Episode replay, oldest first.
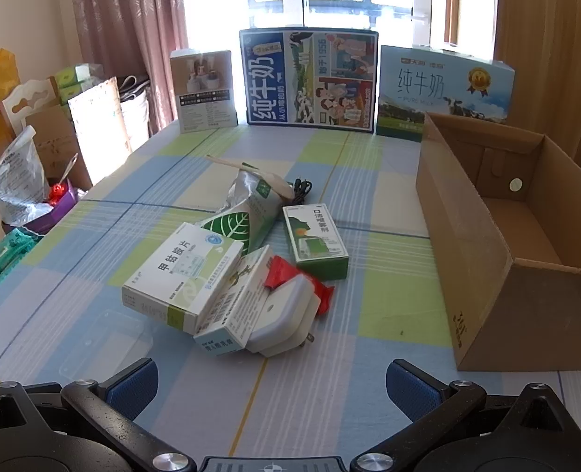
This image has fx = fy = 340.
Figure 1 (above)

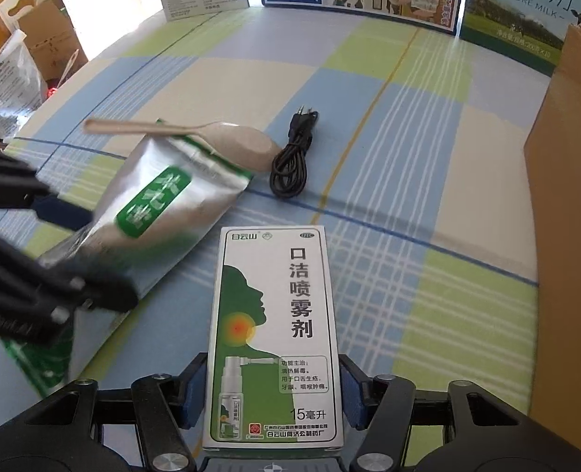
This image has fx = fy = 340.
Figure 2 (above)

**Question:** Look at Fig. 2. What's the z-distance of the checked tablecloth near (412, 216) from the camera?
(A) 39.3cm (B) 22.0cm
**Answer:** B

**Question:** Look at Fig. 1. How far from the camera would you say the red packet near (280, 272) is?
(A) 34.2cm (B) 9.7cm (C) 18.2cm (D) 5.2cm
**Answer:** A

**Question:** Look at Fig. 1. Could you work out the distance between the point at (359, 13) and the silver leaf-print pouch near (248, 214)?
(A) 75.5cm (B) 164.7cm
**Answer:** B

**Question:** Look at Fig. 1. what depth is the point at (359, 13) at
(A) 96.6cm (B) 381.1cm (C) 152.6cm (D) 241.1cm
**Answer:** C

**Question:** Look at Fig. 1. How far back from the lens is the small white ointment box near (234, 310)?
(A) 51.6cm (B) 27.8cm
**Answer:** B

